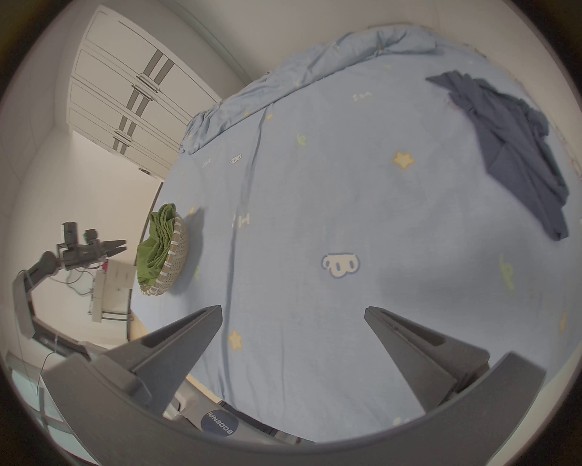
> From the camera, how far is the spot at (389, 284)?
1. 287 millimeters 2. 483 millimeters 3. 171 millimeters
3
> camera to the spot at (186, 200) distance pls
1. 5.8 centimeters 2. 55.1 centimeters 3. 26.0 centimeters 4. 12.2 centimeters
2
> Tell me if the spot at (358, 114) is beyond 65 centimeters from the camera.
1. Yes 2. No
2
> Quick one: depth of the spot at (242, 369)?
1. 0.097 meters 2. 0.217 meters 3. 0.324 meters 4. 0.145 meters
2
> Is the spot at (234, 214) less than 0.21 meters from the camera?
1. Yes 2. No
2
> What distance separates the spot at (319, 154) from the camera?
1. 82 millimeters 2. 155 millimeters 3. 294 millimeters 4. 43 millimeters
3
